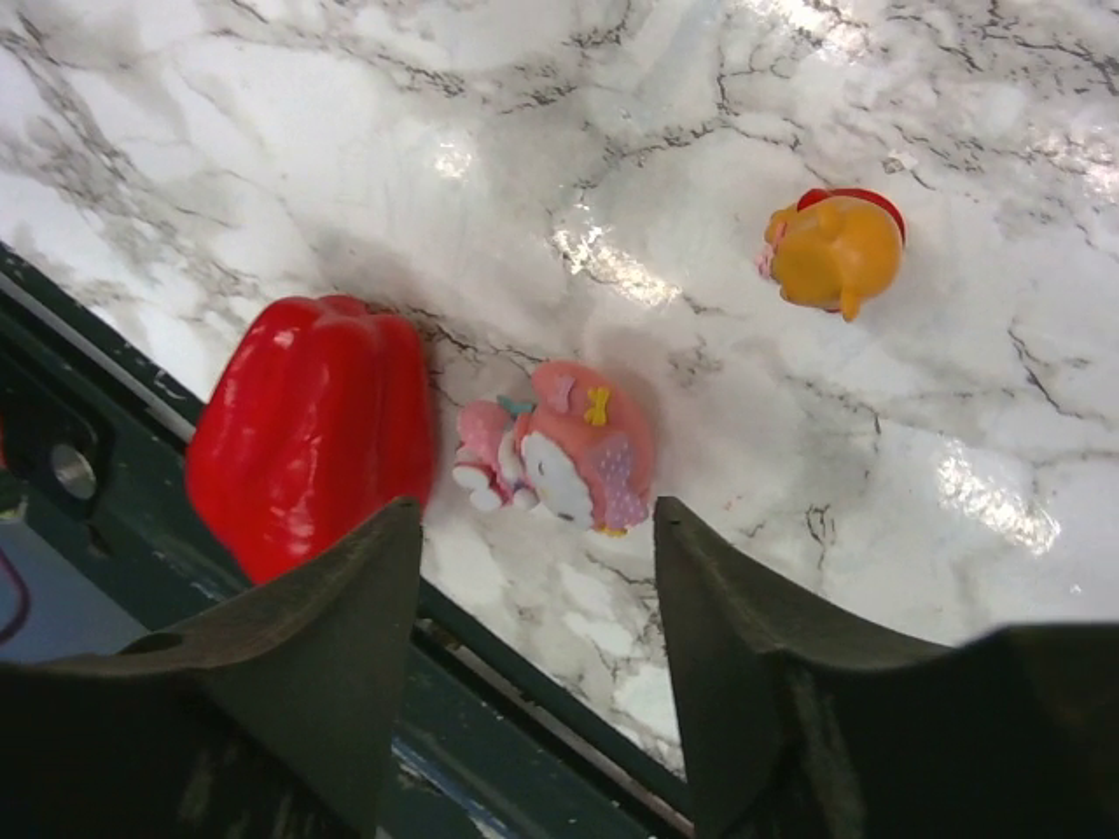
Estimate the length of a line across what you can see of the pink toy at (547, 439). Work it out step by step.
True span ≈ 6.5 cm
Opposite edges: (459, 423), (653, 460)
Apparent span = sqrt((653 - 459)^2 + (460 - 423)^2) = 197 px
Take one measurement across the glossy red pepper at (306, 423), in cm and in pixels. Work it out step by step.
True span ≈ 8.5 cm
Opposite edges: (188, 482), (425, 366)
Apparent span = sqrt((425 - 188)^2 + (482 - 366)^2) = 264 px
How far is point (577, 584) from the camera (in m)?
0.252
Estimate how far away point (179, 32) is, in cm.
23.7
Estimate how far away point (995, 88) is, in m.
0.155
